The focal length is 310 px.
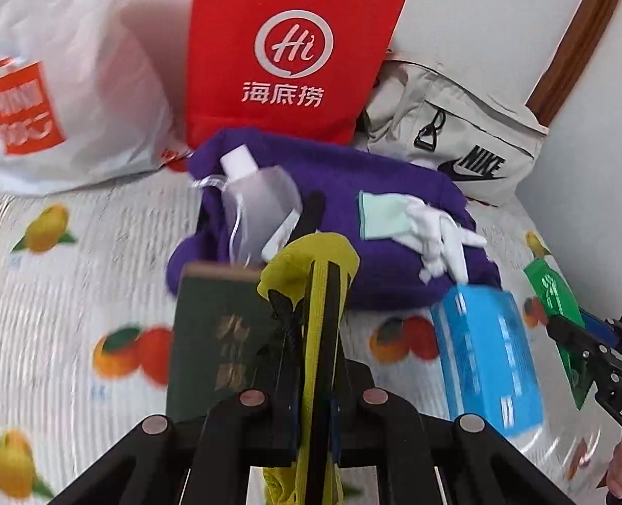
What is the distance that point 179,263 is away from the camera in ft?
0.764

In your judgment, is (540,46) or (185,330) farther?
(540,46)

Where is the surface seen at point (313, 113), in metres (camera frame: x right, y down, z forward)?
(0.003, -0.174, 0.367)

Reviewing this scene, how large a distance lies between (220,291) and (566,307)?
0.821 ft

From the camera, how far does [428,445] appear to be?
59mm

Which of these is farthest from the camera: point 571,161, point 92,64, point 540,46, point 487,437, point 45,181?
point 571,161

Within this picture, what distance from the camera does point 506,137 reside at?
0.407 metres

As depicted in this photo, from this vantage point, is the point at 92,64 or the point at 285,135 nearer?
the point at 92,64

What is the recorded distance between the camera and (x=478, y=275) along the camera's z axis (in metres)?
0.341

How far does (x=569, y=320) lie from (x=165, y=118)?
43.3cm

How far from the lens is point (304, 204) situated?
1.124ft

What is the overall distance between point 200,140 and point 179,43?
141mm

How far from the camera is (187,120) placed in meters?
0.337

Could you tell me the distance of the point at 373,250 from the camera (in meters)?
0.340

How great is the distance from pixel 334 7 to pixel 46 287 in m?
0.400

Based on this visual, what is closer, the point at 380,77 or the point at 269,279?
the point at 269,279

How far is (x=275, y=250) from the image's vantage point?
287 mm

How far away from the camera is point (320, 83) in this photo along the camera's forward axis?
332mm

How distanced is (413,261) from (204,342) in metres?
0.252

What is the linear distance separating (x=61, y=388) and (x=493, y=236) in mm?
575

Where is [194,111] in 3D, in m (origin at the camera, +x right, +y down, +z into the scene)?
(-0.139, -0.168, 0.330)

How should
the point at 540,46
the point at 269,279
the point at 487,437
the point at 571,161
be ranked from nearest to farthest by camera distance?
the point at 487,437, the point at 269,279, the point at 540,46, the point at 571,161

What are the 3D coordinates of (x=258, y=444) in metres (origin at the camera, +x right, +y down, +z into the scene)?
(-0.013, 0.048, 0.067)
